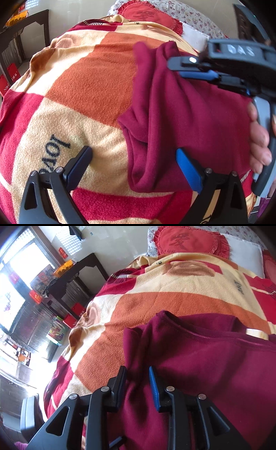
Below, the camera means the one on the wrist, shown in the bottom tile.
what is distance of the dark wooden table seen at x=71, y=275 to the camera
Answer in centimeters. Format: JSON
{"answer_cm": 92.7}
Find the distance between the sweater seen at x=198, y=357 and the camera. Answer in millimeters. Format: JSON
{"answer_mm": 102}
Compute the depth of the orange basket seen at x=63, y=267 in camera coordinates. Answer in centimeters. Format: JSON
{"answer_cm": 82.5}
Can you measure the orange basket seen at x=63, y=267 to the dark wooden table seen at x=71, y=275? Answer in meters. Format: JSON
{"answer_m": 0.193}
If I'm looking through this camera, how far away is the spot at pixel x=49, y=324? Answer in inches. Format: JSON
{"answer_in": 54.1}
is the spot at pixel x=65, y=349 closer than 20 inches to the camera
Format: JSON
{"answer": true}
